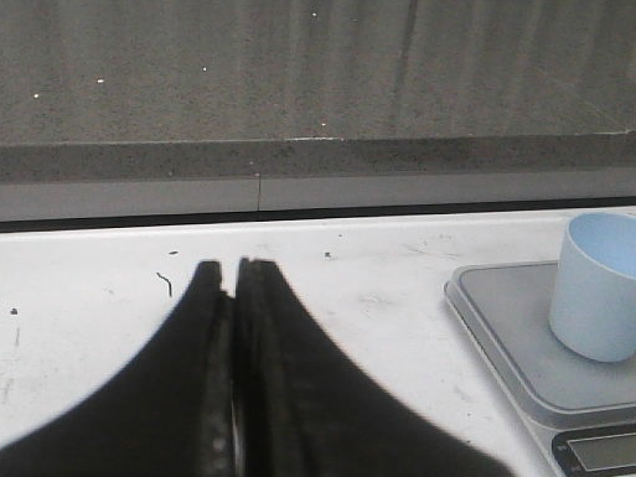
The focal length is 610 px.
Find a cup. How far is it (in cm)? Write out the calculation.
Location: (593, 304)
Endpoints: (592, 213), (592, 358)
Size in the image = 358 - 213 = 145 px
True size ≈ 10.0 cm
Distance = focal length · true size / size in the image = 610 · 10.0 / 145 = 42.1 cm
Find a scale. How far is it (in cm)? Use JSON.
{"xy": [574, 400], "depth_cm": 39.7}
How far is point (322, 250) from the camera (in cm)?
58.6
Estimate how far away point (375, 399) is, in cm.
7.3
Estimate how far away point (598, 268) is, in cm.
39.4
